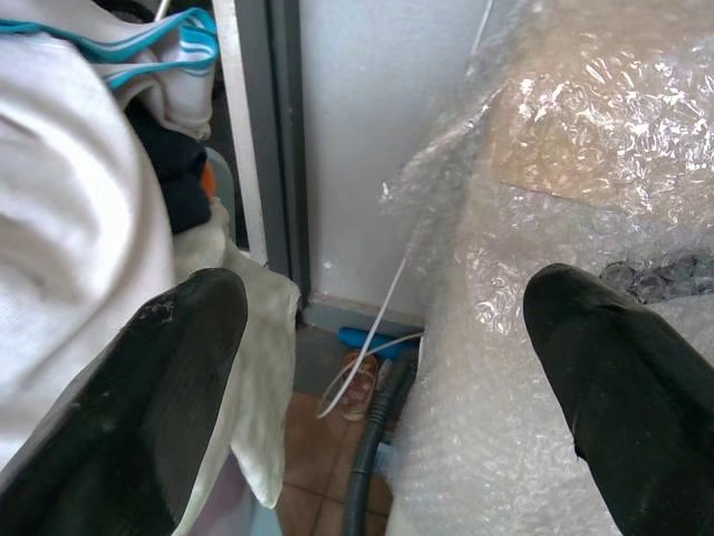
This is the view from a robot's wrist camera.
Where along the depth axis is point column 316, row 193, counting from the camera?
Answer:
Approx. 34.8 in
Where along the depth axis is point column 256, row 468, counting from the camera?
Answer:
Approx. 12.4 in
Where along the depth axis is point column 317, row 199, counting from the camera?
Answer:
Approx. 35.0 in
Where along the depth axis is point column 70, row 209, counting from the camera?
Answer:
Approx. 7.6 in
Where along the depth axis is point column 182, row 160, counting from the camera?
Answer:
Approx. 10.6 in
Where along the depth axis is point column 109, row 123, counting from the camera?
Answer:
Approx. 8.0 in
